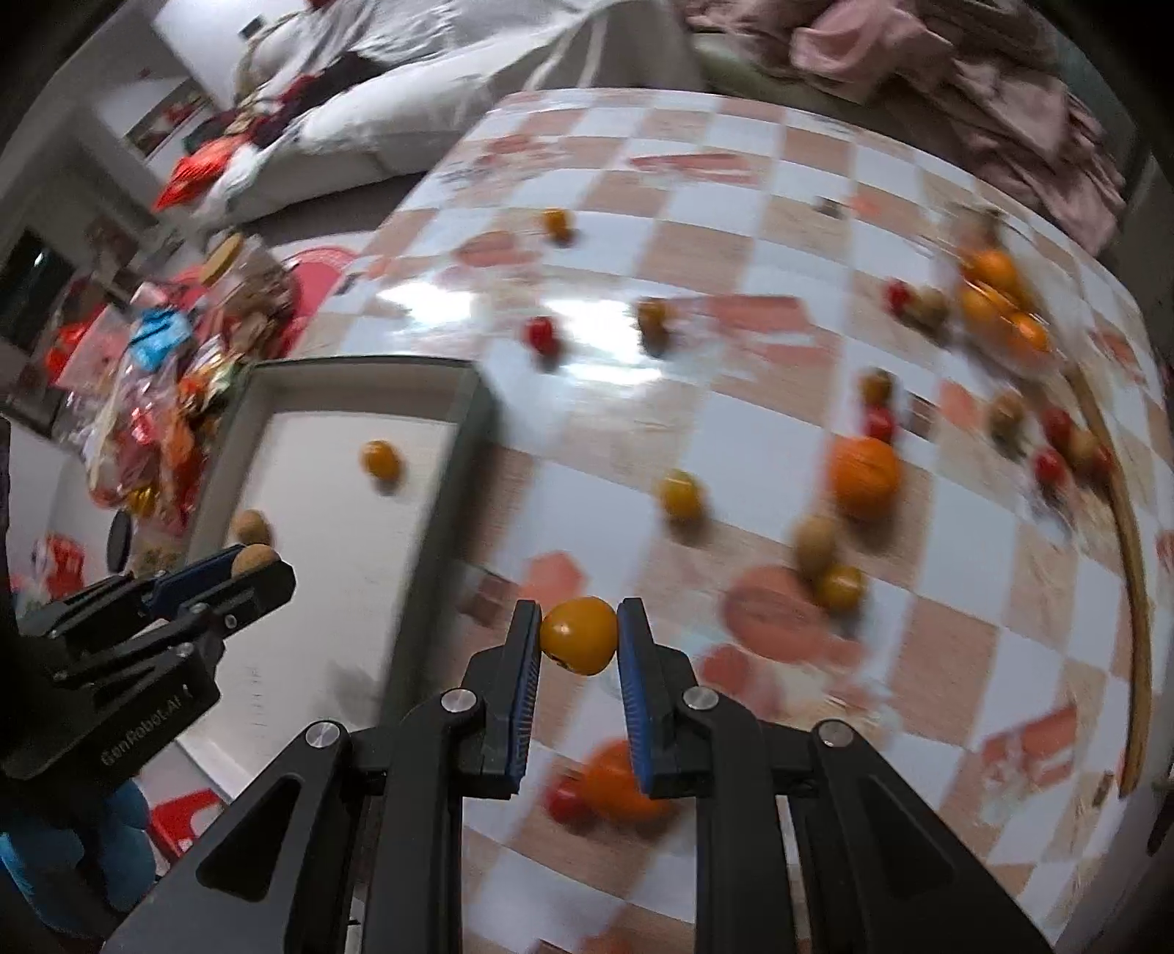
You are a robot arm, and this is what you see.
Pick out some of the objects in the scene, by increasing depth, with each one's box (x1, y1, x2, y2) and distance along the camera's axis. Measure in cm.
red cherry tomato: [545, 773, 594, 827]; 15.9 cm
red cherry tomato: [864, 407, 897, 443]; 17.5 cm
red cherry tomato: [885, 279, 912, 317]; 19.3 cm
white rectangular tray: [180, 356, 495, 797]; 22.6 cm
red cherry tomato: [525, 316, 558, 357]; 23.2 cm

